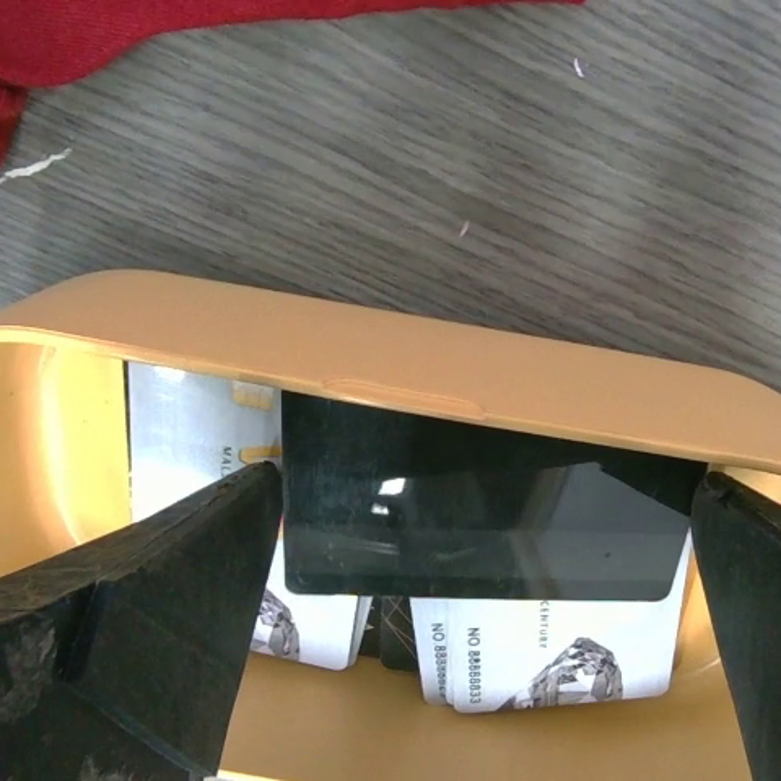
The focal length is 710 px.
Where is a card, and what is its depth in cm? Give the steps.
Pixel: (541, 651)
Edge pixels: (449, 677), (678, 614)
Size in the image = sqrt((678 - 449)**2 + (677 - 614)**2) = 238 px
Actual size ~ 5.7 cm
Distance from the camera = focal length * actual size / size in the image = 710 * 5.7 / 238 = 17.0 cm
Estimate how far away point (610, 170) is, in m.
0.132
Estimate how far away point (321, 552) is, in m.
0.149
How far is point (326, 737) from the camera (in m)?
0.163
